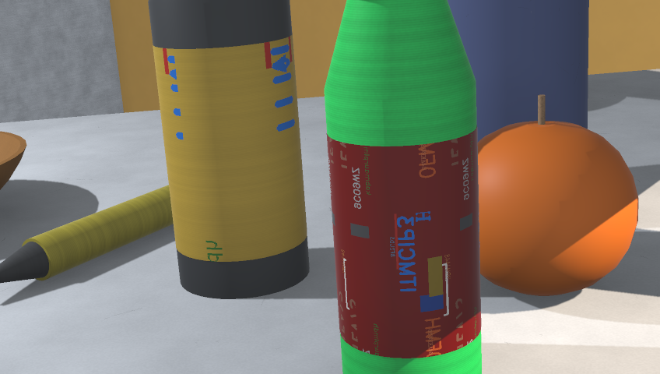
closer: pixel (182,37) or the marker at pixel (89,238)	pixel (182,37)
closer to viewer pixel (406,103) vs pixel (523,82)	pixel (406,103)
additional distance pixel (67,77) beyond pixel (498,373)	131.0 inches
